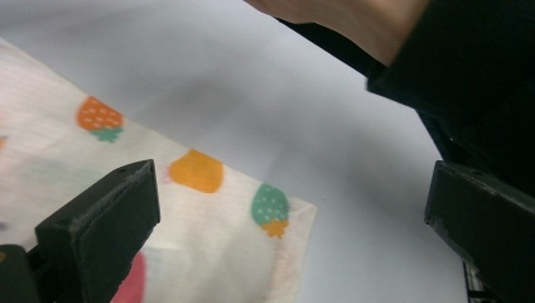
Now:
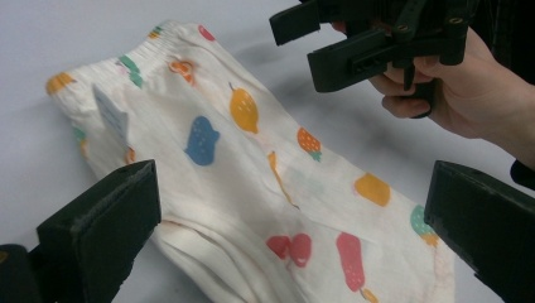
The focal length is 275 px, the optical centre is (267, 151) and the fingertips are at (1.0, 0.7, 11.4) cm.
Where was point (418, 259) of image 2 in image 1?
[248, 261]
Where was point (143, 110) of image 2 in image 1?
out of view
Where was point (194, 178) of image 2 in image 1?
out of view
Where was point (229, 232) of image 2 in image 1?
out of view
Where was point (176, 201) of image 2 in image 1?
out of view
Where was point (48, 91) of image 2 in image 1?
out of view
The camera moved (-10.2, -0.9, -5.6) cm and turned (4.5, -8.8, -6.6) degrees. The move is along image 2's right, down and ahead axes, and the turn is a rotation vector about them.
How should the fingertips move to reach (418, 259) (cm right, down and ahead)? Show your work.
In image 1: (248, 261)
Lens distortion: small
With the camera's turn undone = (248, 261) rotated by (-4.5, 8.8, 6.6) degrees = (276, 286)
Disparity in x = 276 - 418 = -142 px
Pixels from centre = 276 - 267 = 9 px
Depth = (focal length * move right - pixels from centre * move ahead) / disparity = (275 * (-10.2) - 9 * (-5.6)) / (-142) = (-2805 - (-50.4)) / (-142) = -2754.6 / (-142) = 19.4 cm
Right of the camera = (x - centre x) * depth / focal length = (418 - 267) * 19.4 / 275 = 10.7 cm
Down from the camera = (y - centre y) * depth / focal length = (259 - 151) * 19.4 / 275 = 7.6 cm
From the fingertips = (right, down, depth) - fingertips = (10.7, 7.6, 19.4) - (1.0, 0.7, 11.4) = (9.7, 6.9, 8.0) cm
Would the fingertips close on that exact spot? no
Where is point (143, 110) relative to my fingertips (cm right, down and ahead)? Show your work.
In image 1: out of view, so can't triangulate
Estimated depth ≈ 15.3 cm
Right of the camera = (x - centre x) * depth / focal length = (143 - 267) * 15.3 / 275 = -6.9 cm
Down from the camera = (y - centre y) * depth / focal length = (110 - 151) * 15.3 / 275 = -2.3 cm
From the fingertips = (right, down, depth) - fingertips = (-6.9, -2.3, 15.3) - (1.0, 0.7, 11.4) = (-7.9, -3.0, 3.9) cm
Would the fingertips close on that exact spot? no
